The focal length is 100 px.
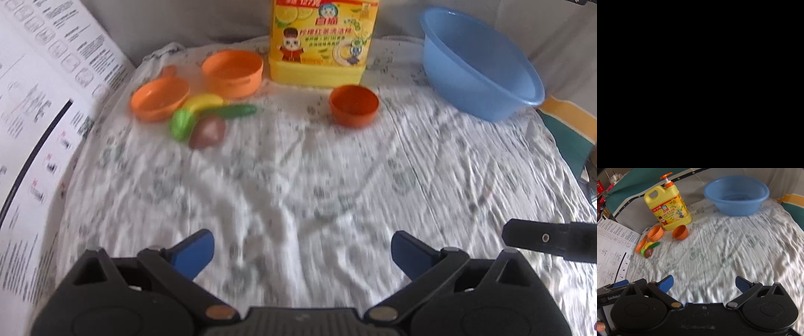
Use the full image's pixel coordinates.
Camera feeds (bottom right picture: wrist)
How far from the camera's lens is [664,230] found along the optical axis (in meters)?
0.471

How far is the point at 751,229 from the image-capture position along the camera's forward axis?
0.292 meters

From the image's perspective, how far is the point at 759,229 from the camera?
27.8cm

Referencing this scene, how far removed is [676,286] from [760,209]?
0.434 meters

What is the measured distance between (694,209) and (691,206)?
34 millimetres

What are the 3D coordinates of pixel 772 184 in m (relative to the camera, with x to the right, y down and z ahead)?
(0.368, -0.371, 0.315)

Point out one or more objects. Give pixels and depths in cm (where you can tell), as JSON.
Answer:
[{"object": "large blue basin", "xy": [736, 196], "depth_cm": 41.5}, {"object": "yellow detergent jug", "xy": [669, 206], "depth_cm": 34.5}, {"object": "printed paper sheet", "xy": [611, 248]}]

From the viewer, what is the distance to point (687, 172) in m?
0.357

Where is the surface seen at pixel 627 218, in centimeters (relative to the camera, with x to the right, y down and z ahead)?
(-57.7, -26.7, 52.1)

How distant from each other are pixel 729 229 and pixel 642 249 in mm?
400

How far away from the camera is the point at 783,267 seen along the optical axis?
0.183 meters

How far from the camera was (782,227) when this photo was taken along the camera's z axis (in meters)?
0.245

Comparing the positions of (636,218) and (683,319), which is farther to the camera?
(636,218)

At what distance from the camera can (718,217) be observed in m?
0.371

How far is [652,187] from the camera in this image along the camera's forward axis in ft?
1.363

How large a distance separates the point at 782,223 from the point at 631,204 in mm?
824

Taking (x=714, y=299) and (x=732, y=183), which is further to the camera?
(x=732, y=183)

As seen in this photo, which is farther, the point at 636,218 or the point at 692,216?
the point at 636,218
